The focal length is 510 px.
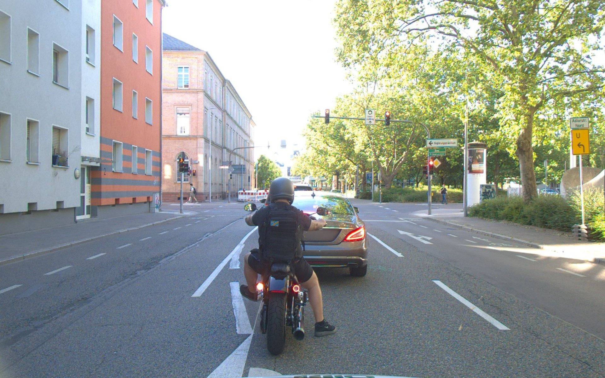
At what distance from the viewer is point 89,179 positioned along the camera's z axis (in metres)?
21.6

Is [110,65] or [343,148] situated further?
[343,148]

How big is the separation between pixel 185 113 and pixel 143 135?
21036 mm

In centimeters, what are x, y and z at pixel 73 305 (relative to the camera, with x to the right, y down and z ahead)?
(-318, 154, 692)

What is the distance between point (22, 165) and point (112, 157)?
759 centimetres

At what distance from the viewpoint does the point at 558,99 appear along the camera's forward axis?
20.8 metres

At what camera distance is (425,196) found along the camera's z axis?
173ft

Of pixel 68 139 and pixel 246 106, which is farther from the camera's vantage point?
pixel 246 106

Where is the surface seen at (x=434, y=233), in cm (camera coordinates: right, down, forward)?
(448, 160, 1798)

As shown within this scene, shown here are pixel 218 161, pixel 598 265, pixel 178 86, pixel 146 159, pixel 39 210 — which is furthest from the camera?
pixel 218 161

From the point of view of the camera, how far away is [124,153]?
81.0ft

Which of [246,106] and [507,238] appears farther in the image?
[246,106]

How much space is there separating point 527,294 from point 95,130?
18.7m

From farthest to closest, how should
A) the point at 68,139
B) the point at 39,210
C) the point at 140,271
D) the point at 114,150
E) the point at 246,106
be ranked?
the point at 246,106 → the point at 114,150 → the point at 68,139 → the point at 39,210 → the point at 140,271

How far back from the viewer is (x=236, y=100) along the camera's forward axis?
234 feet

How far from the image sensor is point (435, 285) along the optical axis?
8174mm

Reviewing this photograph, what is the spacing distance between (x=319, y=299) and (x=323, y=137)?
72.5m

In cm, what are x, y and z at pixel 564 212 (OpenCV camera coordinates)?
(848, 83, 1680)

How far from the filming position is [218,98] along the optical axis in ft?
187

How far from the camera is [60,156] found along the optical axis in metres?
18.0

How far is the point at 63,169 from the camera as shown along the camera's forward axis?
59.7 ft

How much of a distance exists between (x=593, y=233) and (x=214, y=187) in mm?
43915

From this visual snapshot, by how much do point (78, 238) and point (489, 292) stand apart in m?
12.0
